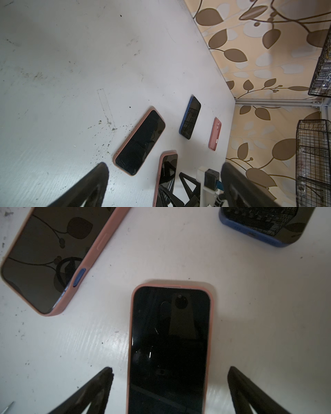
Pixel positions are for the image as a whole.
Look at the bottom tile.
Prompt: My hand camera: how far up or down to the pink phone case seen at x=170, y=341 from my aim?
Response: up: 0.6 in

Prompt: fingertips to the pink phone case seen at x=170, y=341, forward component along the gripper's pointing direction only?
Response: 0.8 in

